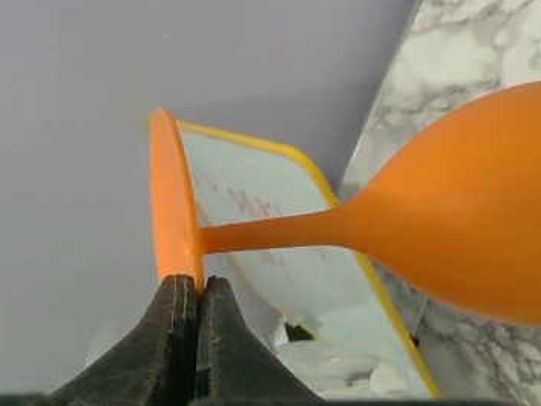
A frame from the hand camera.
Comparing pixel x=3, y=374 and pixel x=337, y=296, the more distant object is pixel x=3, y=374.
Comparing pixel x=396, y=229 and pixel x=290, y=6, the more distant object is pixel x=290, y=6.
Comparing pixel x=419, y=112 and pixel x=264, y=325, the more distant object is pixel x=264, y=325.
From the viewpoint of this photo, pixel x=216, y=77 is 0.691 m away.
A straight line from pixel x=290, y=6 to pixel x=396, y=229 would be 0.591 m long.
